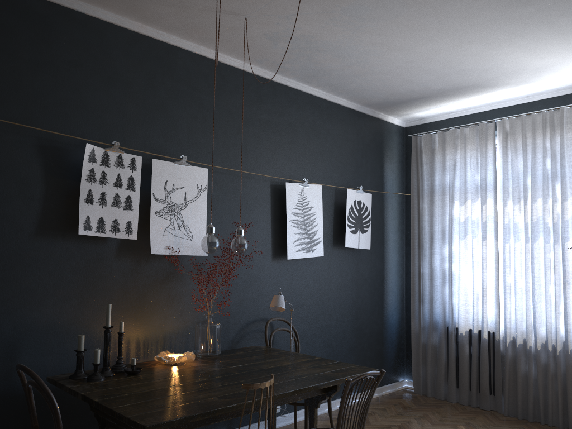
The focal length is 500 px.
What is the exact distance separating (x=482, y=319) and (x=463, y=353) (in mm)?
411

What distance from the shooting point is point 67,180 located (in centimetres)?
304

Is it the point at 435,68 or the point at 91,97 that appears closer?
the point at 91,97

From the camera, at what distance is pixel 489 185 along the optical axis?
4.85 metres

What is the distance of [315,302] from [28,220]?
100 inches

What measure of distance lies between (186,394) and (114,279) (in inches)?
43.3

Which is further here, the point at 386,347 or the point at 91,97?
the point at 386,347

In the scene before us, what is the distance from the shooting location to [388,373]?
5.33m

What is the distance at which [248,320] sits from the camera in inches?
157

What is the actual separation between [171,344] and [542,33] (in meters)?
3.39

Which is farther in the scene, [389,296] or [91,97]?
[389,296]

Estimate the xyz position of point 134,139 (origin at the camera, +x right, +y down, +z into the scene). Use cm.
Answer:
(-103, -56, 337)

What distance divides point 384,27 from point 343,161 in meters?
1.71

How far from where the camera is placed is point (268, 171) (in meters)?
4.22

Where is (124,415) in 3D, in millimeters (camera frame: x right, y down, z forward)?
(-693, 829, 2122)

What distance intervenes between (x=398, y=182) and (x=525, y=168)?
1.42m

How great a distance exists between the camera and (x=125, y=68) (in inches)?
132

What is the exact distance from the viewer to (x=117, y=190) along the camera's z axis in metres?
3.17

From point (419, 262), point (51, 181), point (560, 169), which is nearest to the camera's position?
point (51, 181)

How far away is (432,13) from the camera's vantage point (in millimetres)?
3198

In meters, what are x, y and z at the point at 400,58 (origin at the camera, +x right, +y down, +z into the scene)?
(0.91, -1.29, 3.92)

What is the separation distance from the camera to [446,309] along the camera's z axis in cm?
508

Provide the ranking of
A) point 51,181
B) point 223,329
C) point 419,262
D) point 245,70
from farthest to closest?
point 419,262, point 245,70, point 223,329, point 51,181
